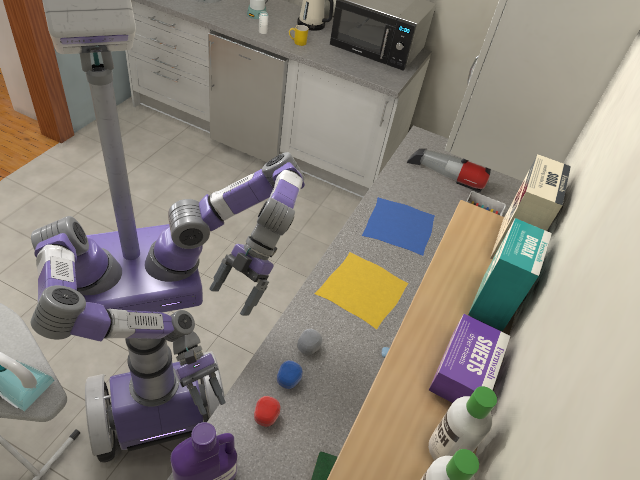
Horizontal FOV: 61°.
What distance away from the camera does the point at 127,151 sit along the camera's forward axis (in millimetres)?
3775

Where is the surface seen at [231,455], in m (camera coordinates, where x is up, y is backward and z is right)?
(-0.560, -1.402, -0.230)

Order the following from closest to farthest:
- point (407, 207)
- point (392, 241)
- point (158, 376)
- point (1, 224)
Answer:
1. point (158, 376)
2. point (392, 241)
3. point (407, 207)
4. point (1, 224)

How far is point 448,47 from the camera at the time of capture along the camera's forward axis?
3377 mm

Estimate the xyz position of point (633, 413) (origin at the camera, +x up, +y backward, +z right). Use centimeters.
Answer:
(-14.4, -44.8, 26.0)

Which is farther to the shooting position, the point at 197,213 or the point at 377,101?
the point at 377,101

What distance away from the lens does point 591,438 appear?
0.510 m

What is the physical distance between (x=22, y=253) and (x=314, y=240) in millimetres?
1687

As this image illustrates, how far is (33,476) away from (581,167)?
2.367 meters

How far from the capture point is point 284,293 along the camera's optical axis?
3093 mm

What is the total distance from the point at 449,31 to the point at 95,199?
2442 mm

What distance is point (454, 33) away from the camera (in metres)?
3.308

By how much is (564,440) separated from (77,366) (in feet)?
8.305

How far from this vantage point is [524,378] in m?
0.873

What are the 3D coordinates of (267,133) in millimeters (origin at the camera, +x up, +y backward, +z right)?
(720, -3649, -355)

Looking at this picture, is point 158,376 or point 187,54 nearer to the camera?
point 158,376

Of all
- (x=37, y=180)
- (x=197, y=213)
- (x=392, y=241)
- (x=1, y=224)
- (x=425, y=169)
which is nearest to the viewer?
(x=197, y=213)

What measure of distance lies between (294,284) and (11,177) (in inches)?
77.25

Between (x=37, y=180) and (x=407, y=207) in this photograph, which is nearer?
(x=407, y=207)

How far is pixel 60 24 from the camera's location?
1.002 m

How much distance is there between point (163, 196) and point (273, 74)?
105.5cm

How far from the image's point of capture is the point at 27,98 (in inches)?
148.13

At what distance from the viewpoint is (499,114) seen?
1539mm
